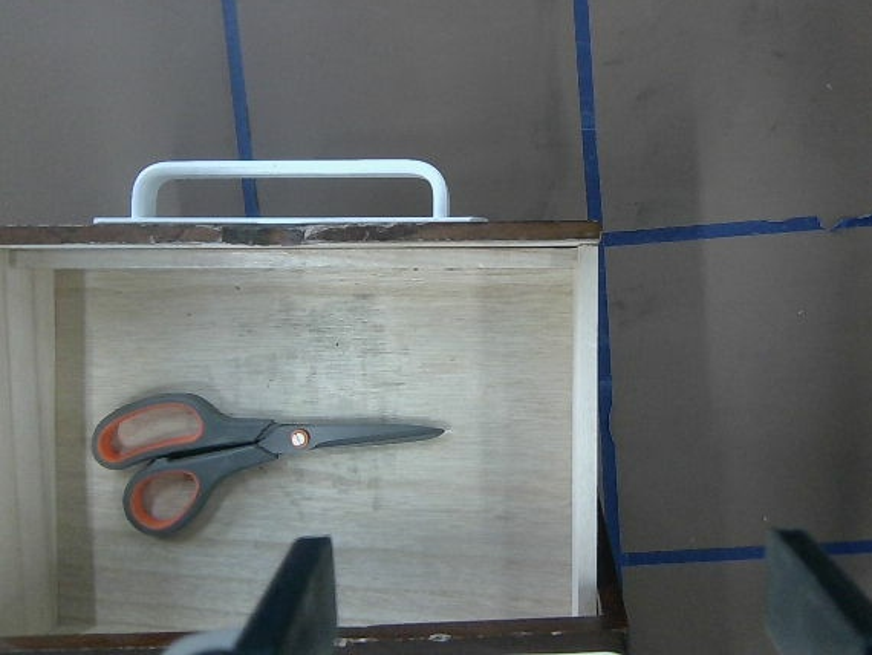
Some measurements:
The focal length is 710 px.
TCP to the scissors along tool axis: 23.3 centimetres
remaining fingertip advance to the handle at x=169, y=424: 24.0 centimetres
TCP lateral offset to the scissors: 18.1 centimetres to the left
the handle at x=169, y=424 offset from gripper (L/R): 19.7 centimetres to the left
